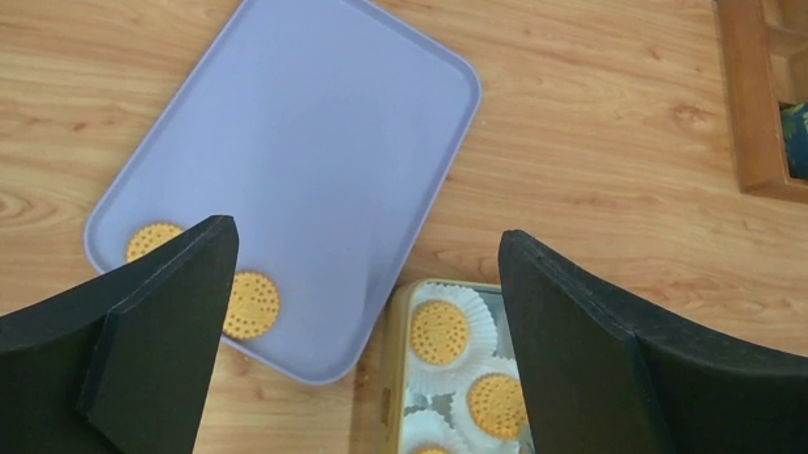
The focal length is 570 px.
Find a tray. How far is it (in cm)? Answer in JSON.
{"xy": [302, 142], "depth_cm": 46.4}
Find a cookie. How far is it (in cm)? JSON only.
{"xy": [255, 297], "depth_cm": 41.4}
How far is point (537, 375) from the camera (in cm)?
11.3
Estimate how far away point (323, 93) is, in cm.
48.1
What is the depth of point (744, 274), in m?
0.547
